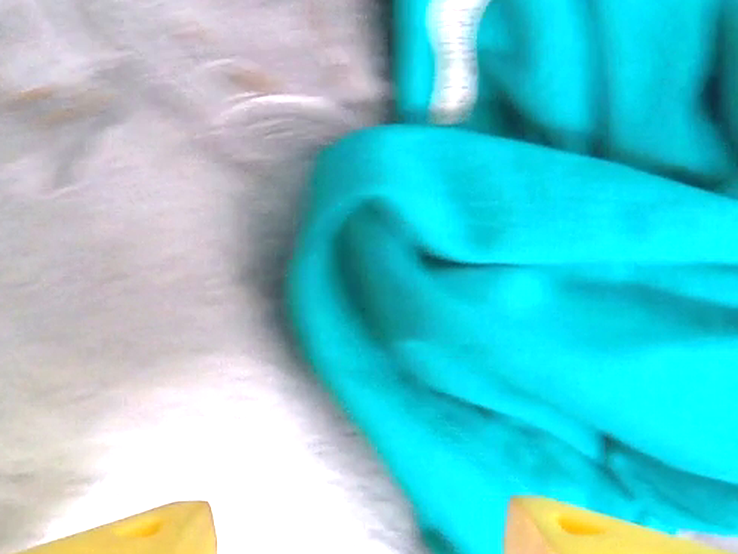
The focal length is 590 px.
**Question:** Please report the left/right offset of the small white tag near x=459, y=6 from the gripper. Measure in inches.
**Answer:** Approximately 1.0 inches right.

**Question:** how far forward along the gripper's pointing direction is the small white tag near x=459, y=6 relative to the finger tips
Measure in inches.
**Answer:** Approximately 3.6 inches.

